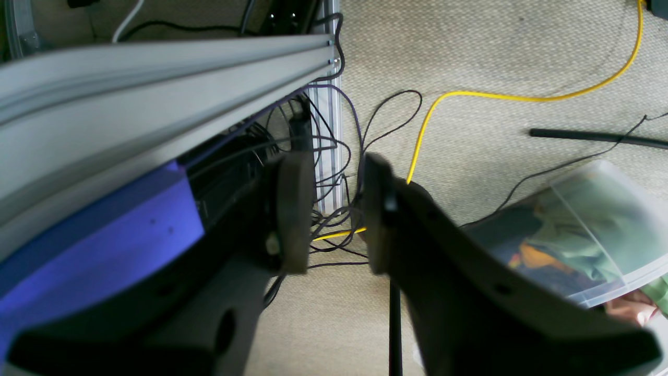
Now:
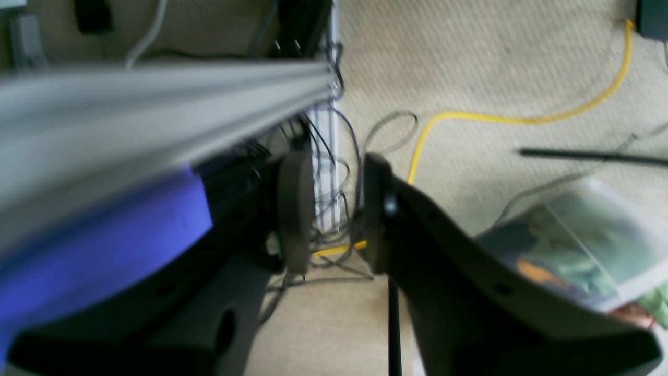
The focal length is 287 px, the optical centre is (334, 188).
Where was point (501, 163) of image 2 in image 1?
[508, 143]
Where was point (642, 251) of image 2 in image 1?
[648, 238]
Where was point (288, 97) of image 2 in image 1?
[286, 75]
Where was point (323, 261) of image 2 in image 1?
[325, 244]
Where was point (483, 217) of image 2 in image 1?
[488, 201]
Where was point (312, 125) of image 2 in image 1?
[311, 104]
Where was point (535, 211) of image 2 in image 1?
[541, 195]
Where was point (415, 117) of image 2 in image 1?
[420, 94]
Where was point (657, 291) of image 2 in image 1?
[662, 280]
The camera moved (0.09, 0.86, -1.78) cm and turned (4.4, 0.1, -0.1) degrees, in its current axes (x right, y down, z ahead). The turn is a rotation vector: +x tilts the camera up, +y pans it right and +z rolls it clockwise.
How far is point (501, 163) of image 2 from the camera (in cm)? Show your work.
Same point in image 1: (508, 143)
Lens distortion: small
Without the rotation = (508, 143) rotated by (-4.4, -0.1, 0.1) degrees = (506, 166)
Shift in x = 506 − 501 = 5 px, too small to triangulate
Estimated depth ≈ 64.8 cm
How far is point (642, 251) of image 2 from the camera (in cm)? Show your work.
Same point in image 1: (648, 238)
Lens distortion: too large to triangulate
Estimated depth ≈ 44.7 cm
